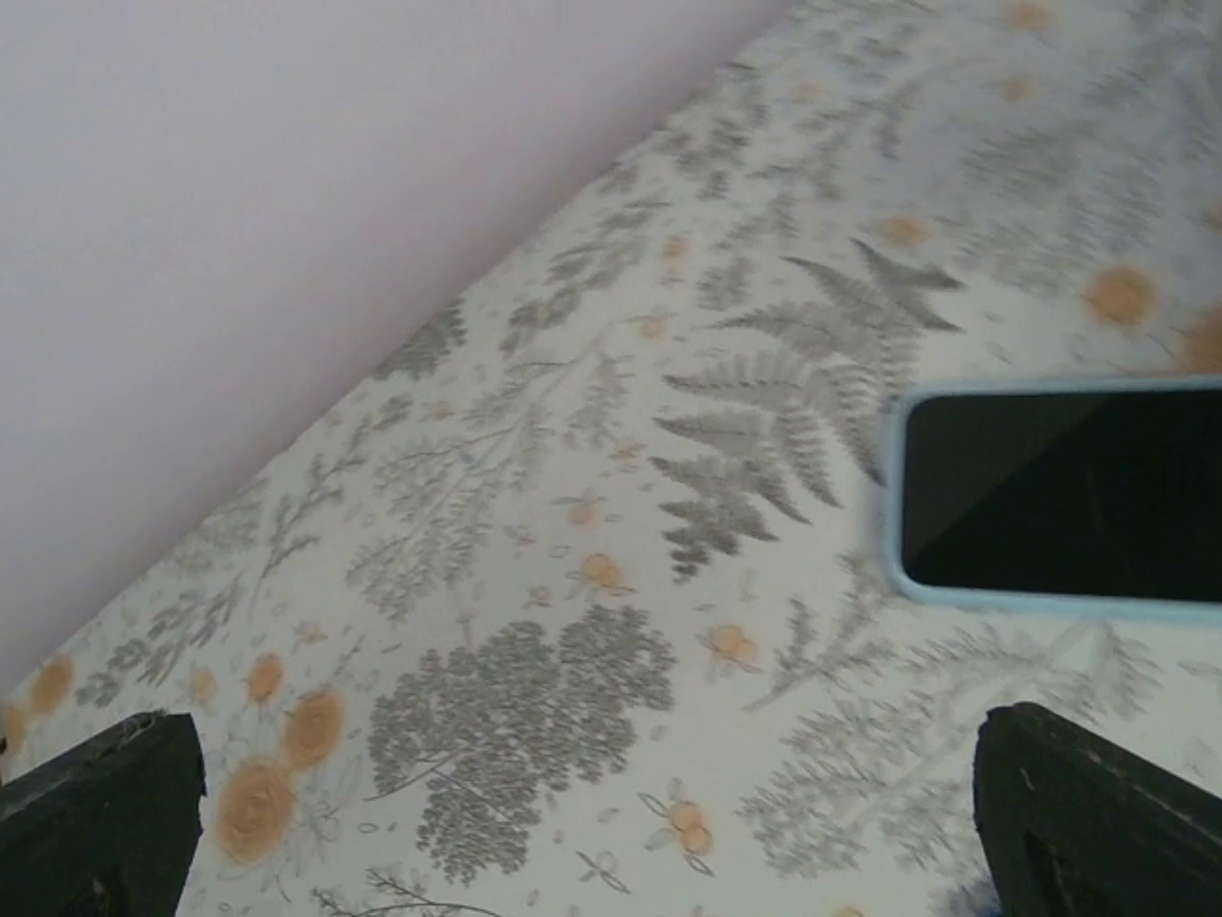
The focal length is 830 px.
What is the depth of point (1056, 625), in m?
0.254
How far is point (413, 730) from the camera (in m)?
0.330
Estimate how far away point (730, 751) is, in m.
0.278
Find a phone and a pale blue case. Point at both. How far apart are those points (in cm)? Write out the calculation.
Phone: pixel (1163, 497), depth ≈ 24.8 cm
Pale blue case: pixel (1192, 612), depth ≈ 23.6 cm
Gap across the image ≈ 3.3 cm
Depth gap = 24.8 − 23.6 = 1.2 cm
Straight-line distance = √(gap across the image² + depth gap²) = √(3.3² + 1.2²) = 3.5 cm
